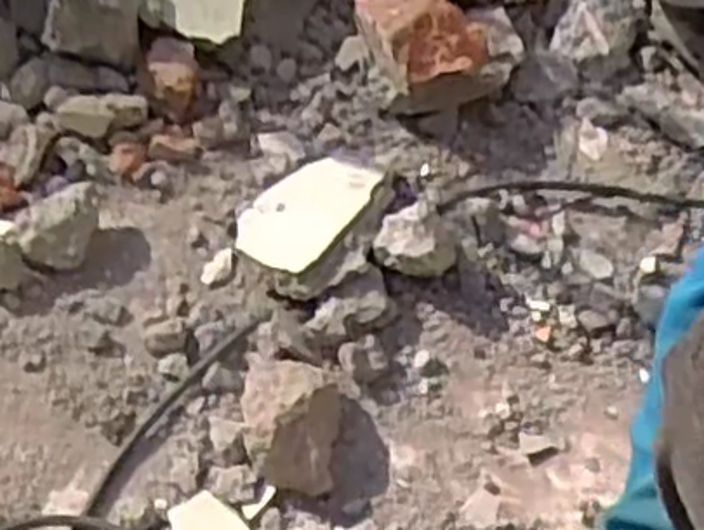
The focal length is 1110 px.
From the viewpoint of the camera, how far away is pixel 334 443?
0.638 metres

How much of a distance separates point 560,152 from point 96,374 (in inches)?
13.57

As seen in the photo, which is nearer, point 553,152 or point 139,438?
point 139,438

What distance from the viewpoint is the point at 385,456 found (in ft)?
2.100

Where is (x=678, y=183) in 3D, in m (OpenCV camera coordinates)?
(0.215, -0.054, 0.743)

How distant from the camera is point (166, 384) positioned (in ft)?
2.153

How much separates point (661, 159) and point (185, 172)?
1.047ft

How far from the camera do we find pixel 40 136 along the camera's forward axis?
0.735m

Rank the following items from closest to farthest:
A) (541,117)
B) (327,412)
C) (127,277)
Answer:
(327,412) < (127,277) < (541,117)

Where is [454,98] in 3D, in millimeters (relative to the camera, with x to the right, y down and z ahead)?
(69, -112, 754)

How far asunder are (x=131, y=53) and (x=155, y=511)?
12.82 inches

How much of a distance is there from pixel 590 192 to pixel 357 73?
0.600 ft

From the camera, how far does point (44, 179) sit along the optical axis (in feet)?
2.418

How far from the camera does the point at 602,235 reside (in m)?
0.721

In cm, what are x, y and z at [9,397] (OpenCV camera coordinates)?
(-20.5, 7.9, 65.7)

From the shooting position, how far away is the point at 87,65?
2.501 feet

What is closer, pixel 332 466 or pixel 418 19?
pixel 332 466

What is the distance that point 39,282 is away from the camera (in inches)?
27.29

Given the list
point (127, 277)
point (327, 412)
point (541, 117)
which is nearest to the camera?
point (327, 412)

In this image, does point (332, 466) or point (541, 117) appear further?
point (541, 117)

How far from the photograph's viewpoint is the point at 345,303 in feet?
2.174

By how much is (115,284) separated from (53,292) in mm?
39

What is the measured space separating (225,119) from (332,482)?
27.3 centimetres
